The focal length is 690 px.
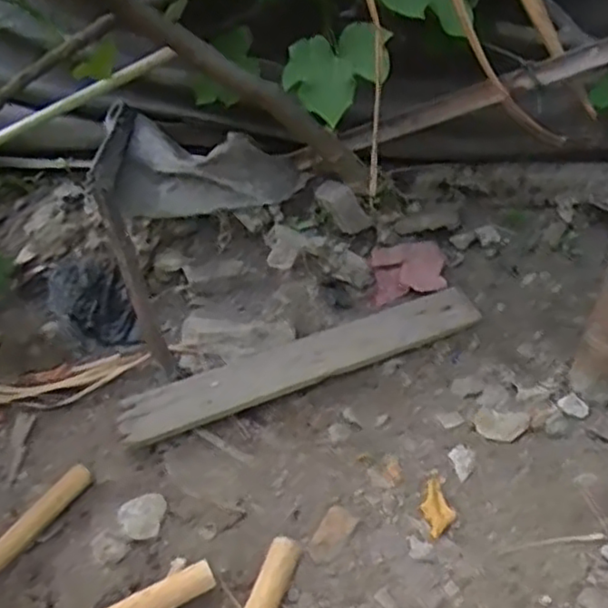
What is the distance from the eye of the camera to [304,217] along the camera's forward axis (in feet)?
4.295

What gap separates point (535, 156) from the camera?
4.233 ft

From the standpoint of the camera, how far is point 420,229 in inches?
50.03

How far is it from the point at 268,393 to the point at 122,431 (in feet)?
0.736

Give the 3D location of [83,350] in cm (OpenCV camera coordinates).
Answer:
(-39.5, 8.3, 124.0)

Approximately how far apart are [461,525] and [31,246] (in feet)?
3.126

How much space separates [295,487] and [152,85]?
76.8 cm

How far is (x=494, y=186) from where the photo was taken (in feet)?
4.235

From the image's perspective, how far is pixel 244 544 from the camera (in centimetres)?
91.7

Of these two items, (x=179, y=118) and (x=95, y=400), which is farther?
(x=179, y=118)

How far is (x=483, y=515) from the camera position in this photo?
0.912 m

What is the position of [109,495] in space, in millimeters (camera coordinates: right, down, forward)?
(-283, 278, 1011)

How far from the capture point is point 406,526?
0.910m

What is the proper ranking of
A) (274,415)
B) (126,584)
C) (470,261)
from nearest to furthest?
(126,584), (274,415), (470,261)

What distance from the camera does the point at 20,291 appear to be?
133.0 cm

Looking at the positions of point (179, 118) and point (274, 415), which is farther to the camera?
point (179, 118)

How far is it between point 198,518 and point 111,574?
0.424 ft

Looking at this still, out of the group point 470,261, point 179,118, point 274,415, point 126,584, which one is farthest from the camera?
point 179,118

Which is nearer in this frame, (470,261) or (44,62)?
(44,62)

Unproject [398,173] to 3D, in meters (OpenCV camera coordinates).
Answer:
(0.182, -0.250, 1.320)

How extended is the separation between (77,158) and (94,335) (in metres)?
0.450

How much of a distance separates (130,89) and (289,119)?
1.068ft

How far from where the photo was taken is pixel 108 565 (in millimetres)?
914
